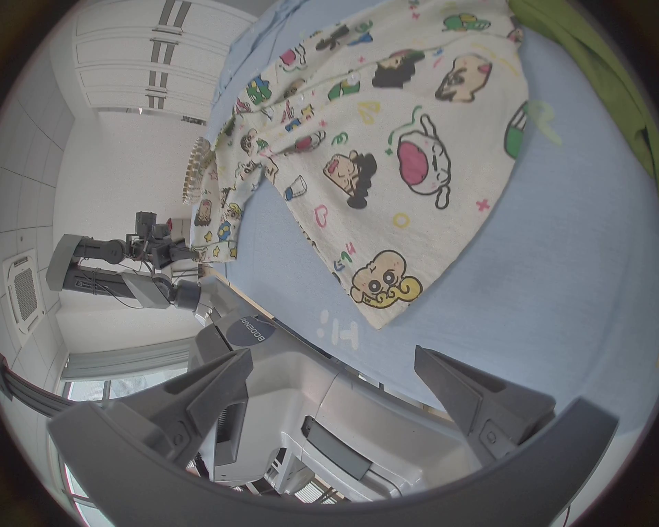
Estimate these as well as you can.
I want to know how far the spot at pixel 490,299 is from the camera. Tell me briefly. The range from the camera to the spot at pixel 490,299 is 8.2 centimeters.
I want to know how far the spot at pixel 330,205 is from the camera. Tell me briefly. The range from the camera to the spot at pixel 330,205 is 15.5 centimeters.
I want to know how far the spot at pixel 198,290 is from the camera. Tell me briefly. The range from the camera to the spot at pixel 198,290 is 42.2 centimeters.
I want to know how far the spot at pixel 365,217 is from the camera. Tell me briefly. The range from the camera to the spot at pixel 365,217 is 13.2 centimeters.
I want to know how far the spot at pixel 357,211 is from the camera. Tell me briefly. The range from the camera to the spot at pixel 357,211 is 13.7 centimeters.
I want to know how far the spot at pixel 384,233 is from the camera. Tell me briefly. The range from the camera to the spot at pixel 384,233 is 12.2 centimeters.
